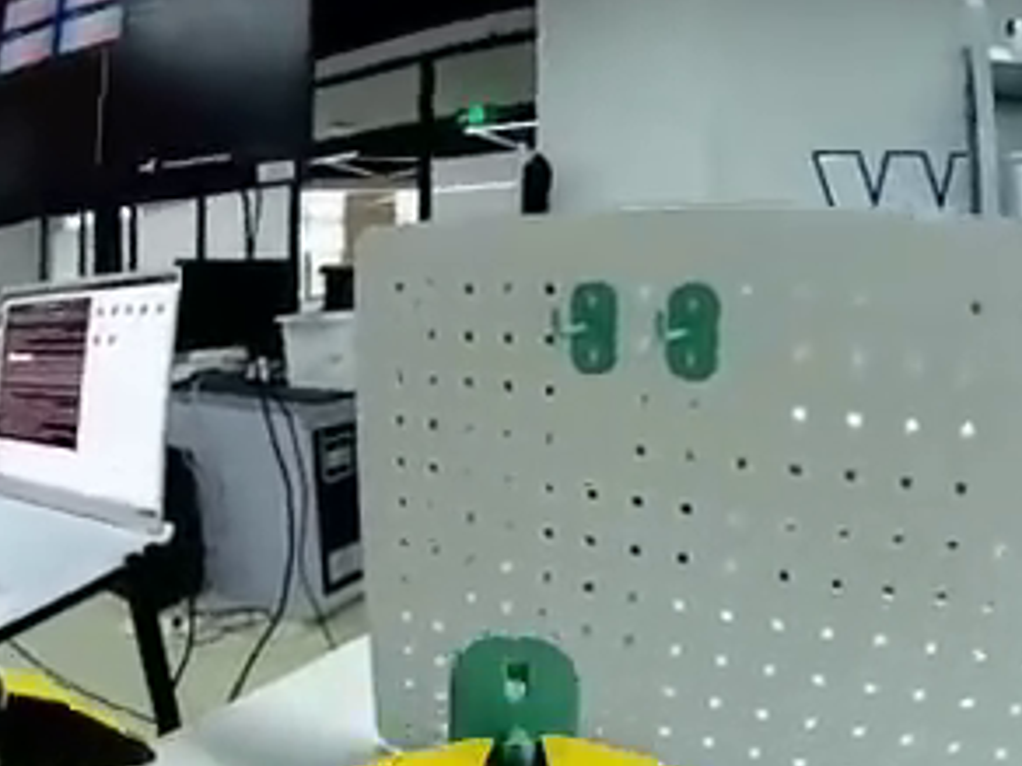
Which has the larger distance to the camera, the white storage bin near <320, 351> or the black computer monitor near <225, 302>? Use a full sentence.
For the white storage bin near <320, 351> versus the black computer monitor near <225, 302>, the deeper object is the black computer monitor.

